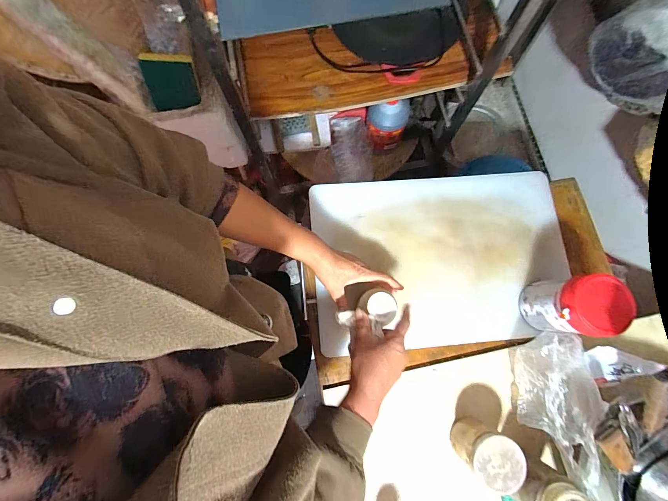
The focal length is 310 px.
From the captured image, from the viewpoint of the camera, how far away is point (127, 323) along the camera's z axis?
174mm

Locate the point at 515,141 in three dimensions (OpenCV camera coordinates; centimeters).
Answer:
(66.7, -39.9, 113.3)

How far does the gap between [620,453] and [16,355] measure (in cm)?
65.0

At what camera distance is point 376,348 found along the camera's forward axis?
1.427ft

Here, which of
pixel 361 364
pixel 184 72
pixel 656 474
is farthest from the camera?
pixel 184 72

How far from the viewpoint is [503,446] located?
0.492 metres

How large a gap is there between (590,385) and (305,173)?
0.987m

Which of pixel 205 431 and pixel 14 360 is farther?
pixel 205 431

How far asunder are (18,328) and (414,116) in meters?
1.134

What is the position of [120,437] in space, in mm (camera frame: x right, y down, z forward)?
(-119, 104, 174)

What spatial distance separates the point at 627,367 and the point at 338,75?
91.7 centimetres

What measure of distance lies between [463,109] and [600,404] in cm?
79.5

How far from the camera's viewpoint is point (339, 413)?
1.241 feet

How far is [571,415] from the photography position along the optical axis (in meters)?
0.497

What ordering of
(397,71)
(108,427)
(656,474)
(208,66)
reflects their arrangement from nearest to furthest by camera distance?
(108,427) → (656,474) → (208,66) → (397,71)

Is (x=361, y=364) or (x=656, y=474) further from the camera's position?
(x=656, y=474)

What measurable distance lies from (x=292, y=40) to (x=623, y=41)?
77.0cm

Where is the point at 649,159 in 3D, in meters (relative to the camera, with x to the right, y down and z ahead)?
(0.652, -0.188, 0.634)

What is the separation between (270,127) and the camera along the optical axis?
0.879 m

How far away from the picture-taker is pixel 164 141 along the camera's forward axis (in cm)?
31.8

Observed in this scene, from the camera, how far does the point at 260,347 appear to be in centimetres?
29.3

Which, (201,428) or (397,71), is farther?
(397,71)

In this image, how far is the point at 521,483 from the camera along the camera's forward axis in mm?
478
